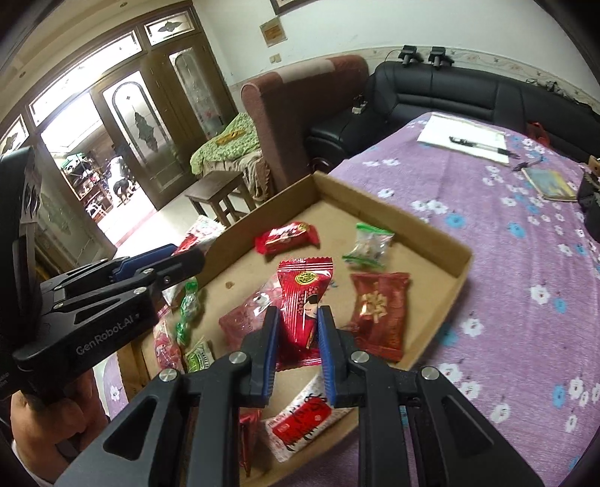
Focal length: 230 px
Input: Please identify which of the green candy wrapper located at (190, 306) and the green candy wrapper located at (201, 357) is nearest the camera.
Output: That would be the green candy wrapper located at (201, 357).
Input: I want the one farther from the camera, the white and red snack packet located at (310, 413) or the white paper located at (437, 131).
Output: I'd go with the white paper.
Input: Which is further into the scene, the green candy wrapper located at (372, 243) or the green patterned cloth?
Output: The green patterned cloth, I'd say.
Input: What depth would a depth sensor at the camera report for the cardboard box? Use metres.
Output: About 0.186 m.
